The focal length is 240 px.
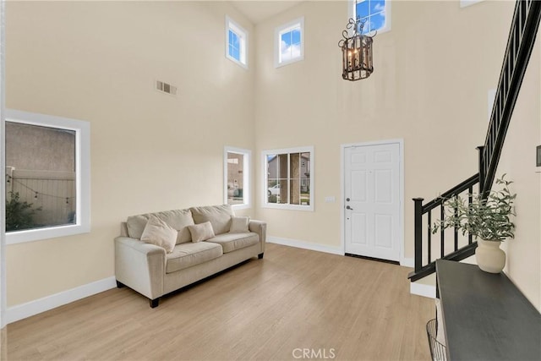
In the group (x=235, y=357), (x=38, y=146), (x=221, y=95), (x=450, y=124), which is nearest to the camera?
(x=235, y=357)

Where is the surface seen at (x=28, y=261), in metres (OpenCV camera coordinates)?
(-2.51, 0.84, 2.50)

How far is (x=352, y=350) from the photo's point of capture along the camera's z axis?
1.99 metres

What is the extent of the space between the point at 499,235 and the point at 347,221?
2.97m

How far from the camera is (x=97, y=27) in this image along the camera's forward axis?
10.0 ft

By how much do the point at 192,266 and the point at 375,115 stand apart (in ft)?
12.4

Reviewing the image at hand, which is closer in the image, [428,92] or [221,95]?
[428,92]

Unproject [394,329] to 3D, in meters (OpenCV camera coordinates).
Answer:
(1.16, 1.40, 2.27)

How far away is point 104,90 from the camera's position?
312 cm

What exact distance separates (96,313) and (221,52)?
470 centimetres

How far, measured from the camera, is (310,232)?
4.92 metres

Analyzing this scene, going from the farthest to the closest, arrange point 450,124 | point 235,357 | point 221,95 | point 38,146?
point 221,95 → point 450,124 → point 38,146 → point 235,357

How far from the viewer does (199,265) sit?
315 centimetres

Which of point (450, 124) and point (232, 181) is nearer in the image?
point (450, 124)

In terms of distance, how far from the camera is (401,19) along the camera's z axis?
13.1 ft

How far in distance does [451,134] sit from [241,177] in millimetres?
3910

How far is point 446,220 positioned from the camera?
6.46ft

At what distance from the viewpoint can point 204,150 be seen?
454 cm

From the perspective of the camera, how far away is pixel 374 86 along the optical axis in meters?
4.23

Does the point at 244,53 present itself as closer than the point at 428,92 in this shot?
No

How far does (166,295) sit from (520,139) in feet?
11.7

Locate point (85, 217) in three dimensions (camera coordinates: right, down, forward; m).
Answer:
(-2.23, 0.45, 2.91)

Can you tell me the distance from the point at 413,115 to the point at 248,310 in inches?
148
